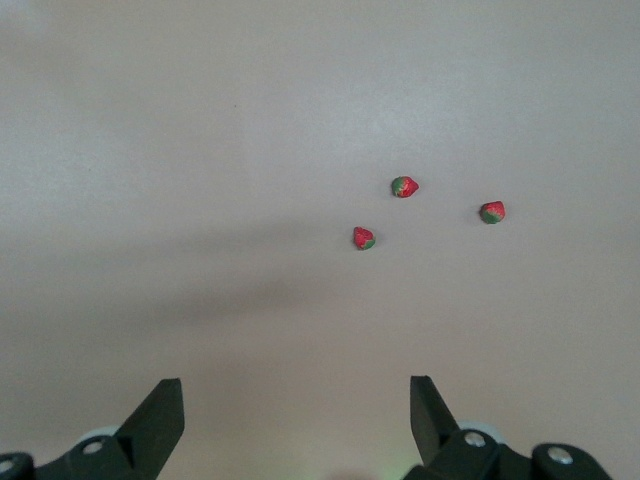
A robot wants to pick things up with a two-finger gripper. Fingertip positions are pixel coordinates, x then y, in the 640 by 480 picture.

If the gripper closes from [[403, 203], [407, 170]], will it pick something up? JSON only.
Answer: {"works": true}

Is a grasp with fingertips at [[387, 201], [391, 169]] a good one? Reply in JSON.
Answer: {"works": false, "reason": "slips"}

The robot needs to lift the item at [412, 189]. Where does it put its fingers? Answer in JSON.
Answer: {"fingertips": [[399, 204], [410, 170]]}

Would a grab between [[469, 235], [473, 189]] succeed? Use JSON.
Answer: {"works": false, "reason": "misses"}

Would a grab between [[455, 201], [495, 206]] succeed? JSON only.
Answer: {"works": false, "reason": "finger_hits_object"}

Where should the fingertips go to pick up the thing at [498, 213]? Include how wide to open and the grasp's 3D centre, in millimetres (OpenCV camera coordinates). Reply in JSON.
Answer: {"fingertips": [[476, 212], [507, 212]], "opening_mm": 48, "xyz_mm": [261, -45, 593]}

